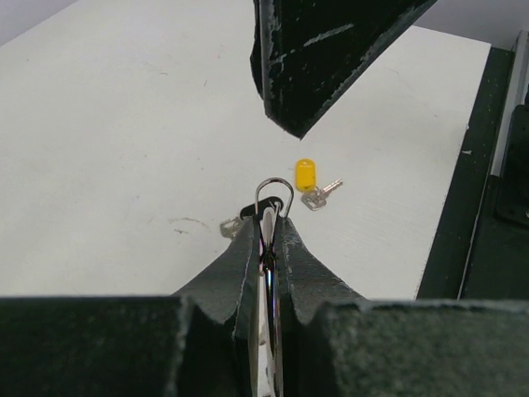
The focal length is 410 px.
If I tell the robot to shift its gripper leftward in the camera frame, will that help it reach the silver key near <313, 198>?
No
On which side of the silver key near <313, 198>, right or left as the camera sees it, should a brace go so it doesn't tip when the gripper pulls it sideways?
Left
